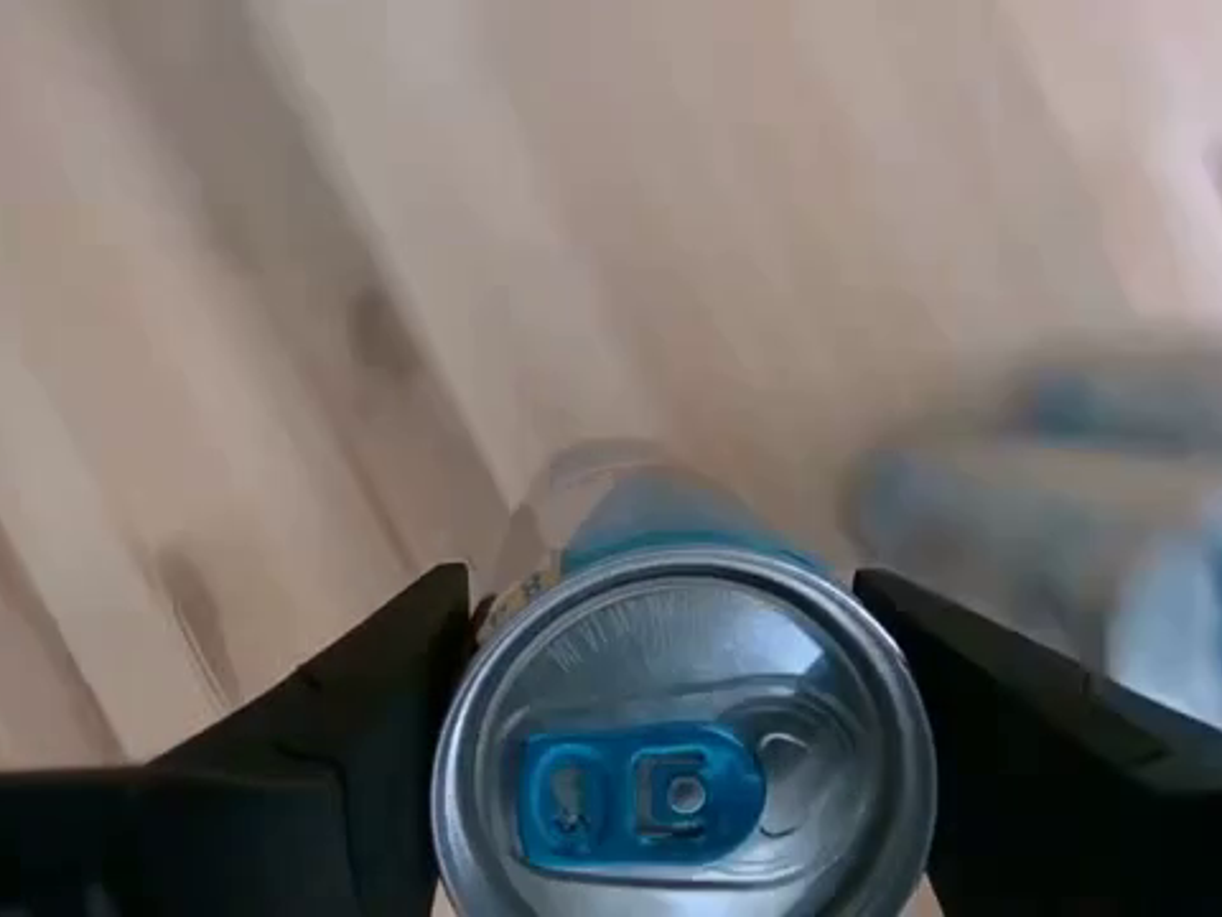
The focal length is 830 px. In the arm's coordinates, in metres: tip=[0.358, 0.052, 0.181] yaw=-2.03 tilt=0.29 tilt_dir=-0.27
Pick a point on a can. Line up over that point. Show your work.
Can: at (683, 773)
Going straight down, the gripper lands at: (685, 599)
Offset right in the picture: about -0.001 m
Offset up in the picture: about -0.008 m
Picture right, in the arm's axes = (cos(yaw), sin(yaw)) = (cos(-2.03), sin(-2.03)) = (-0.443, -0.896)
Picture up, in the arm's axes = (-sin(yaw), cos(yaw)) = (0.896, -0.443)
Move = offset right * picture right + offset up * picture up = -0.001 * (-0.443, -0.896) + (-0.008) * (0.896, -0.443) = (-0.007, 0.004) m
Target = tip + move = (0.358, 0.052) + (-0.007, 0.004) = (0.351, 0.056) m
Length of the move = sqrt((-0.007)^2 + 0.004^2) = 0.008 m
Lined up already (within 0.02 m)? 0.008 < 0.02, so yes
